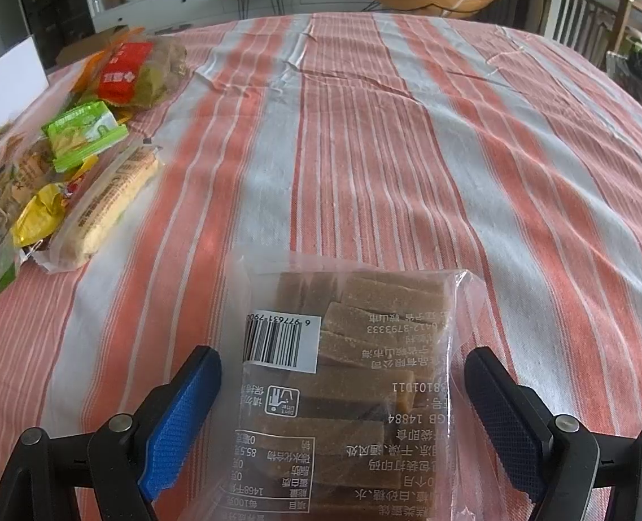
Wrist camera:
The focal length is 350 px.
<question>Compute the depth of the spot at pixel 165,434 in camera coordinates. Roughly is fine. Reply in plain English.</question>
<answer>7cm, roughly.</answer>
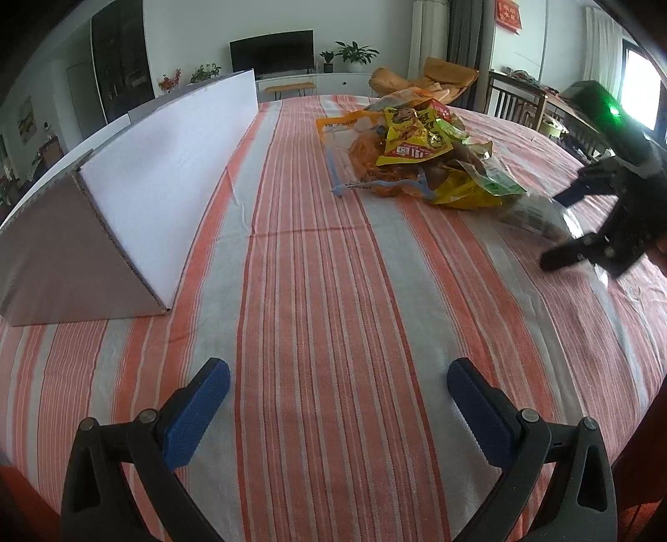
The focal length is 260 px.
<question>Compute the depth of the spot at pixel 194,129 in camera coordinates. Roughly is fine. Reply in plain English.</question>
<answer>16cm, roughly.</answer>
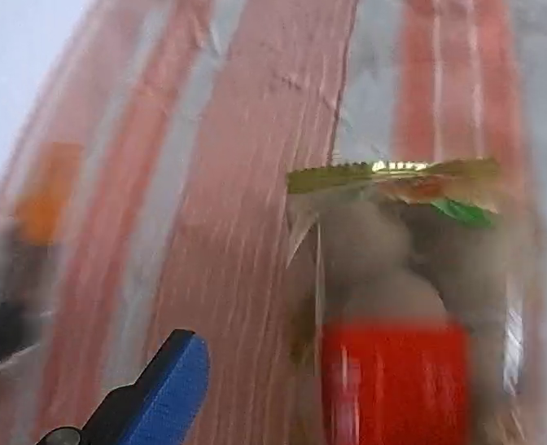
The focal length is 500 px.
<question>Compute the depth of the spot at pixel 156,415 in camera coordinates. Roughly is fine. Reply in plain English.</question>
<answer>9cm, roughly.</answer>
